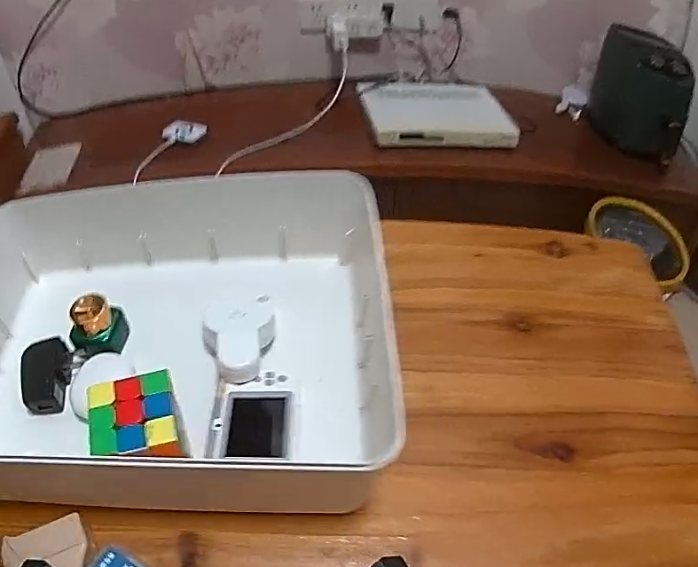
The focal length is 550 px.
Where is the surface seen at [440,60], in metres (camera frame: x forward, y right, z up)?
(1.293, 0.251, 0.565)

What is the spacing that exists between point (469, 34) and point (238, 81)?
57.9 cm

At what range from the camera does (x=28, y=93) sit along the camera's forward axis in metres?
1.18

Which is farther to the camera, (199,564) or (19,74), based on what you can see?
(19,74)

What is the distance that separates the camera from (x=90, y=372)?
1.137 feet

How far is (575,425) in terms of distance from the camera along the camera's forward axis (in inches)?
14.27

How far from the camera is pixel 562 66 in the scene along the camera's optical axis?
4.278 feet

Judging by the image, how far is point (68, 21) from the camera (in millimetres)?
1073

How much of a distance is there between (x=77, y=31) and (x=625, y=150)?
1.29 metres

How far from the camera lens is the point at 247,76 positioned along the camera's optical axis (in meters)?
1.28

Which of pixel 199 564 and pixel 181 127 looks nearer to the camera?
pixel 199 564

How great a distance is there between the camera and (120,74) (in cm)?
120.9

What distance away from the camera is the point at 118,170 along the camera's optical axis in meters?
1.04

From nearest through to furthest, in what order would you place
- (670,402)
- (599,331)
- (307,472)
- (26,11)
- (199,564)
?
(307,472), (199,564), (670,402), (599,331), (26,11)

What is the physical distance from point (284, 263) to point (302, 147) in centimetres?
68.9

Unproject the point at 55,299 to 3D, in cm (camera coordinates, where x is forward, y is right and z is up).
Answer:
(41.7, -24.5, -0.5)

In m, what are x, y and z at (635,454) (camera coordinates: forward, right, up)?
(0.349, 0.216, -0.106)

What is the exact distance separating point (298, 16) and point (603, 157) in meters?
0.74

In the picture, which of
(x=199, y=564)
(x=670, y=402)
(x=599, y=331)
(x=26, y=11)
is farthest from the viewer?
(x=26, y=11)

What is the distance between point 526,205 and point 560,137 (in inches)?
8.35

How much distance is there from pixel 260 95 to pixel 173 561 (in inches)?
45.55

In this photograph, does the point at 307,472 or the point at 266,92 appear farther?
the point at 266,92

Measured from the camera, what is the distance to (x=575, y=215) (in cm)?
117.4
